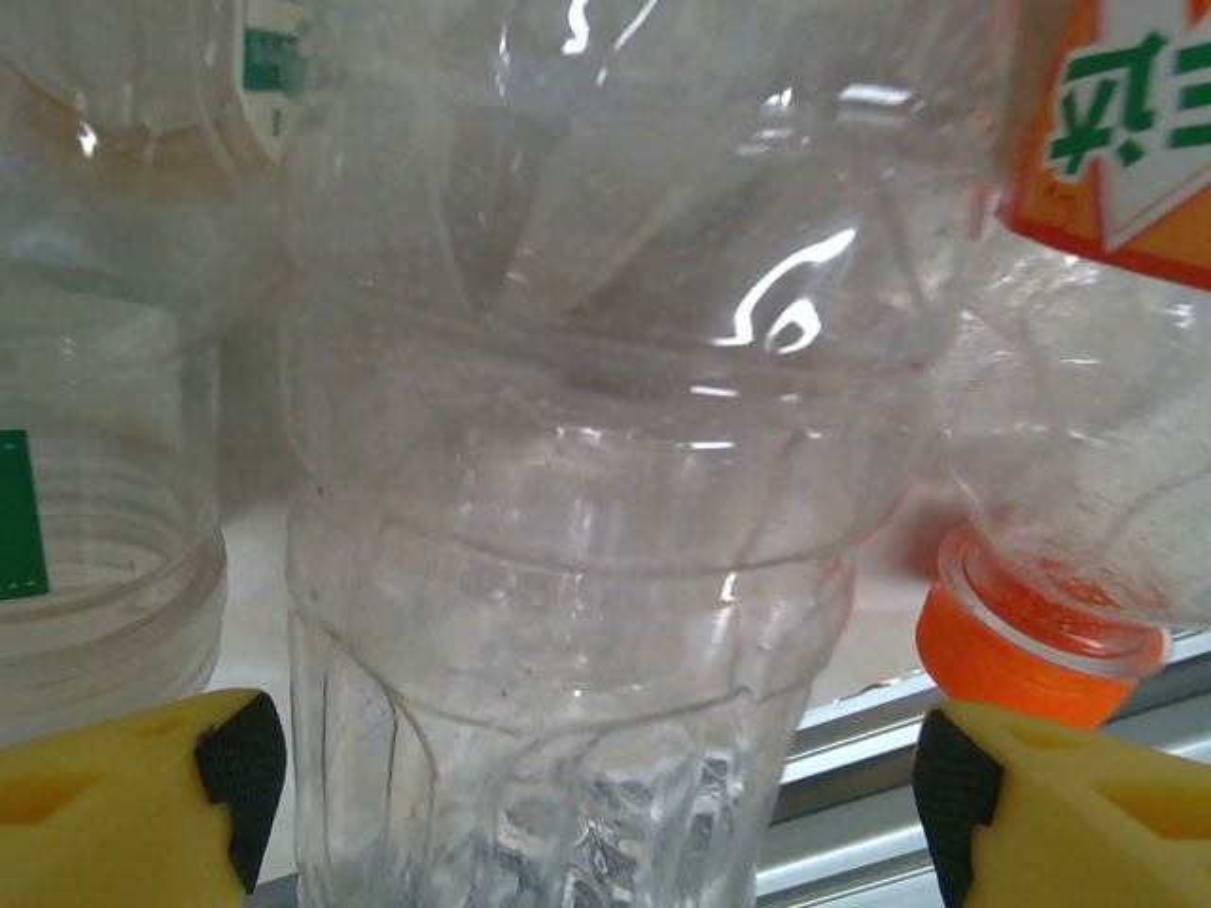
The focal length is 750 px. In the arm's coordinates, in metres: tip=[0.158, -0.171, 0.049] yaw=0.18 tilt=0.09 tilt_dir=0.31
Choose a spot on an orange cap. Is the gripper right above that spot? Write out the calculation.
Orange cap: pixel (973, 657)
Spot straight below the gripper: (583, 595)
Gap right in the image ≈ 0.057 m
Gap up in the image ≈ -0.003 m
Image right, in the arm's axes = (cos(yaw), sin(yaw)) = (cos(0.18), sin(0.18)) = (0.984, 0.179)
Image up, in the arm's axes = (-sin(yaw), cos(yaw)) = (-0.179, 0.984)
Move = gap right × image right + gap up × image up = 0.057 × (0.984, 0.179) + (-0.003) × (-0.179, 0.984) = (0.057, 0.007) m
New position = tip + move = (0.158, -0.171) + (0.057, 0.007) = (0.215, -0.164) m
Distance to move = √(0.057² + 0.007²) = 0.057 m
Lined up (within 0.02 m)? 0.057 ≥ 0.02, so no
